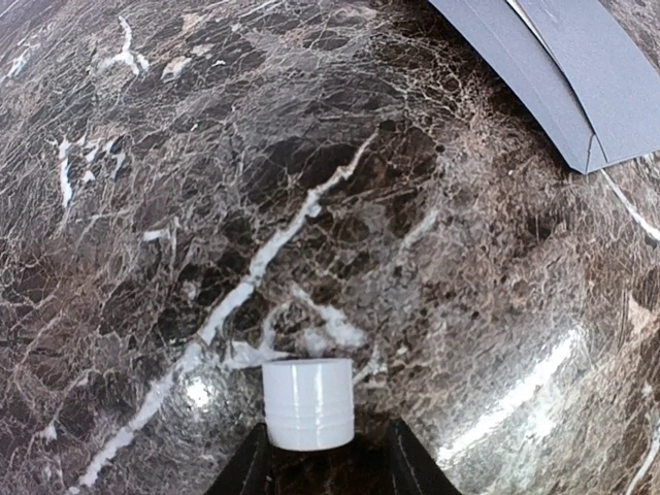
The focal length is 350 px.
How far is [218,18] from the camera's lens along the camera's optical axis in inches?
5.82

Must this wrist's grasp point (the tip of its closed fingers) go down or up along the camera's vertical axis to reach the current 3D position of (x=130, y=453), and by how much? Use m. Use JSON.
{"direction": "down", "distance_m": 0.018}

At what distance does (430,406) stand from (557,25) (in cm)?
19.2

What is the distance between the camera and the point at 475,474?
0.089m

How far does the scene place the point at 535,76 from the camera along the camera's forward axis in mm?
124

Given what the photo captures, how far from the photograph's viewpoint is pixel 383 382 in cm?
10.0

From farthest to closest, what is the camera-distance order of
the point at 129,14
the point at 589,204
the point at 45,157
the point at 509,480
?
the point at 129,14
the point at 45,157
the point at 589,204
the point at 509,480

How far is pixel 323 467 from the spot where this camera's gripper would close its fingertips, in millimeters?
13

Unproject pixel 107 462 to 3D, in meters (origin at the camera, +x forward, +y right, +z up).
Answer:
(0.097, -0.078, -0.078)

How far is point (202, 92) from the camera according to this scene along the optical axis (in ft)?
0.439

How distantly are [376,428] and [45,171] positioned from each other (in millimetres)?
179

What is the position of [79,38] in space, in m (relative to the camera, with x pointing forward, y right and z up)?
(0.159, -0.152, 0.133)

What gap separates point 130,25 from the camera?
15.5 cm

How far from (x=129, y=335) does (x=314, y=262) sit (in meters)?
0.070

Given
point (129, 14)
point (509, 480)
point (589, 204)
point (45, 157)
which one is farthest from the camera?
point (129, 14)

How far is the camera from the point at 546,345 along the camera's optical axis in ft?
0.322

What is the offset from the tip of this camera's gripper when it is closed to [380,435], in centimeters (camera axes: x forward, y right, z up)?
(0.3, 1.5, -0.2)

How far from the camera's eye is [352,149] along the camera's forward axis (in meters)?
0.121

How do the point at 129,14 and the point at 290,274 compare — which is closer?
the point at 290,274

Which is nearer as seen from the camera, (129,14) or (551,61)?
(551,61)

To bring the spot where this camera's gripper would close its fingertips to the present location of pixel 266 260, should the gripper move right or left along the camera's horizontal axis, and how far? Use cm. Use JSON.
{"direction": "left", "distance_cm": 2.0}

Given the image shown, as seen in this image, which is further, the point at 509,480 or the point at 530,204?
the point at 530,204

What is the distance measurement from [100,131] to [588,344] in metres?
0.216

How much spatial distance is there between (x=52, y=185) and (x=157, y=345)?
96 millimetres

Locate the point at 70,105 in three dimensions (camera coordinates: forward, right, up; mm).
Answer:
(142, -131, 75)

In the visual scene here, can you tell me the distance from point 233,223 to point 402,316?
0.063 m

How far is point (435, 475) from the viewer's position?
0.062 metres
